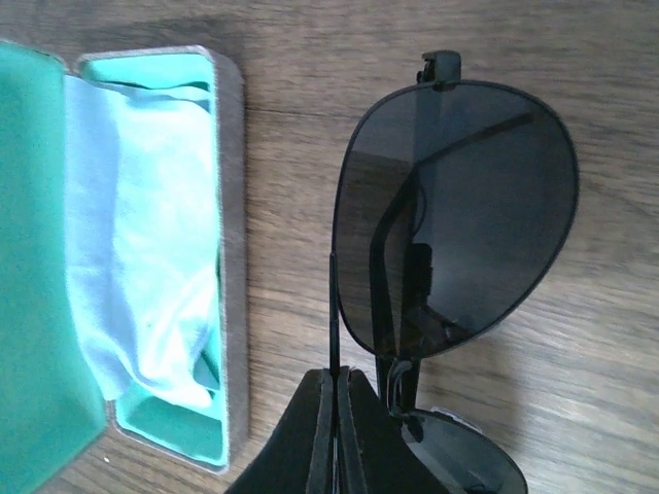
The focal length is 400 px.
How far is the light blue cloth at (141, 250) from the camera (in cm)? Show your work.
Real size ≈ 12.2 cm
Edges: (140, 384), (143, 89)
Apparent size = sqrt((143 - 140)^2 + (384 - 89)^2) = 295 px
Depth = focal length * real size / apparent size = 400 * 12.2 / 295 = 16.5 cm
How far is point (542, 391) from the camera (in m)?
0.120
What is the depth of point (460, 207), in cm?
9.9
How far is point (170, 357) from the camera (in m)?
0.169
